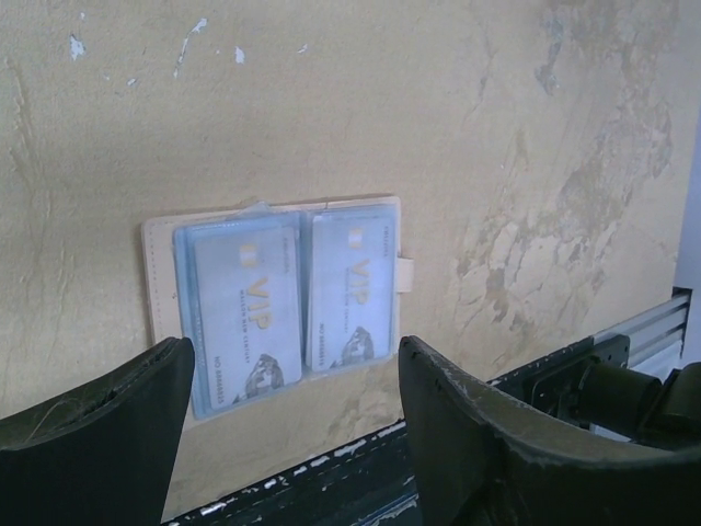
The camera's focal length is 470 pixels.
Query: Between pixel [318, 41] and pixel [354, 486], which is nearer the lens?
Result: It's pixel [318, 41].
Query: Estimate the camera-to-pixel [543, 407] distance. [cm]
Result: Approximately 44.9 cm.
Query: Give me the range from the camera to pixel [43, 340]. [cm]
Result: Maybe 18.4 cm.
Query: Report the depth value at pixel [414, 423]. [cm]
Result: Maybe 12.6 cm.
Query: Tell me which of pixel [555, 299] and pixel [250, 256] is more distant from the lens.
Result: I think pixel [555, 299].
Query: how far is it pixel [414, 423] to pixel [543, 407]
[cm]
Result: Around 37.4 cm, point to point.
